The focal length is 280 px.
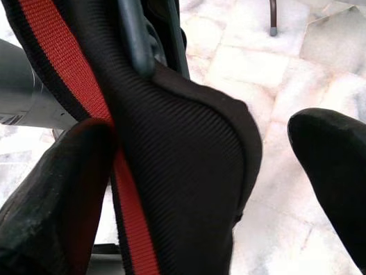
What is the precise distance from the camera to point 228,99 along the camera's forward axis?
0.085 metres

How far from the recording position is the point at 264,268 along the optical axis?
0.708 metres

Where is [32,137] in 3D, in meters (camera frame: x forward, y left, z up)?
(0.926, 0.505, -0.001)

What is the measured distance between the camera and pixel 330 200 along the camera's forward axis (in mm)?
84

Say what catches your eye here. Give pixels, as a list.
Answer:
- dark grey hanger (136, 30)

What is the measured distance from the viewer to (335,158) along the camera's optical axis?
0.261 ft

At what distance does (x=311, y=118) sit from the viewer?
9.2 cm

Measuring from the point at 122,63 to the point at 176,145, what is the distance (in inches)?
1.11

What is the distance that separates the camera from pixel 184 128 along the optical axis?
0.249 ft

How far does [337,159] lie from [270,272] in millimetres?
730

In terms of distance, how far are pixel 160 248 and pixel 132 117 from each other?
0.121 ft

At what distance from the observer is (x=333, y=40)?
3.263 feet

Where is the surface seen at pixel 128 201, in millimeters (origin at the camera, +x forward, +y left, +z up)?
(83, 16, -19)

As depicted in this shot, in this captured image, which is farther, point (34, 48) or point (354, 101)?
point (354, 101)

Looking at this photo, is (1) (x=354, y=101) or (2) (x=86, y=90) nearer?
(2) (x=86, y=90)

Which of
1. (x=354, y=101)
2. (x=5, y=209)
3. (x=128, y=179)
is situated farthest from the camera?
(x=354, y=101)

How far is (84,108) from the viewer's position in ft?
0.321

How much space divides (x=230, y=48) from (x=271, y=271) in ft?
2.382
